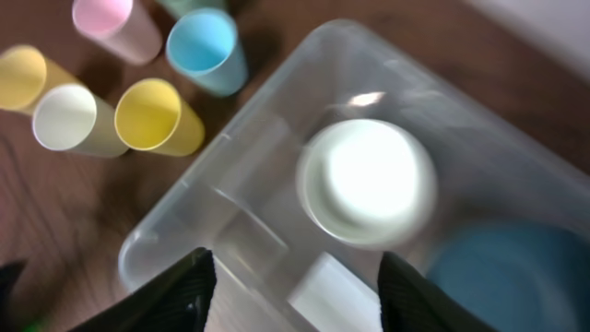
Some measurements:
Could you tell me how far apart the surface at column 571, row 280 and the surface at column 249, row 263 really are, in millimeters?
290 mm
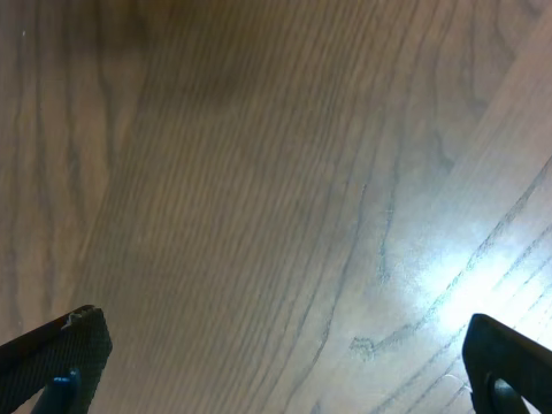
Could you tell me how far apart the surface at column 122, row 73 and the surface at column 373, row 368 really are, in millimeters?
240 mm
